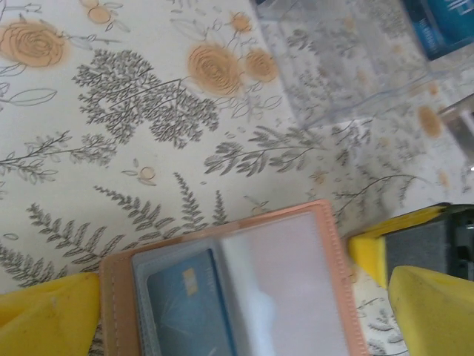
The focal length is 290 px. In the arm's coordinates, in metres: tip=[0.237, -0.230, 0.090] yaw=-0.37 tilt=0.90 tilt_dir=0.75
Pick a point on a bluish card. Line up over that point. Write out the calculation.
Bluish card: at (185, 292)
Where the gripper would land: (177, 281)
Gap right in the picture: about -0.009 m (measured in the arm's xy plane; from this camera angle, the point appears right of the landing spot)
Gap up in the picture: about -0.004 m
Picture right, in the arm's axes = (cos(yaw), sin(yaw)) = (cos(-0.37), sin(-0.37)) = (0.932, -0.362)
Picture up, in the arm's axes = (-sin(yaw), cos(yaw)) = (0.362, 0.932)
Move = gap right * picture right + gap up * picture up = -0.009 * (0.932, -0.362) + (-0.004) * (0.362, 0.932) = (-0.010, 0.000) m
New position = tip + move = (0.237, -0.230) + (-0.010, 0.000) = (0.227, -0.230) m
Distance to move = sqrt((-0.010)^2 + 0.000^2) = 0.010 m
Lined up before the move (within 0.02 m)? 0.010 < 0.02, so yes
